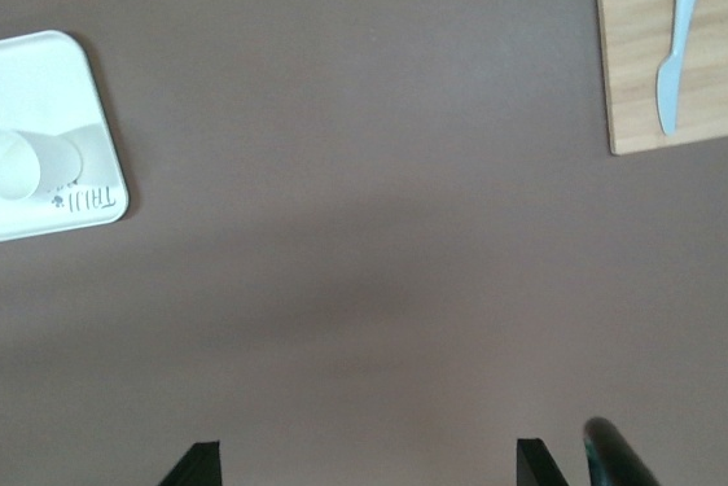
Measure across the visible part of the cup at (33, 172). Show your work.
Actual size ≈ 6.7 cm
Edges: (33, 132), (33, 195)
Size in pixels = 195 - 132 = 63 px
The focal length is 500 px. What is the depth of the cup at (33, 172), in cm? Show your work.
Distance = focal length × actual size / size in pixels = 500 × 6.7 / 63 = 53.2 cm
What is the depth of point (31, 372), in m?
0.685
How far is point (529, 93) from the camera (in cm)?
54.9
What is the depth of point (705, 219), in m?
0.572
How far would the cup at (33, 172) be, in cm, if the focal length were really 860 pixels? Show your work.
Distance = focal length × actual size / size in pixels = 860 × 6.7 / 63 = 91.5 cm
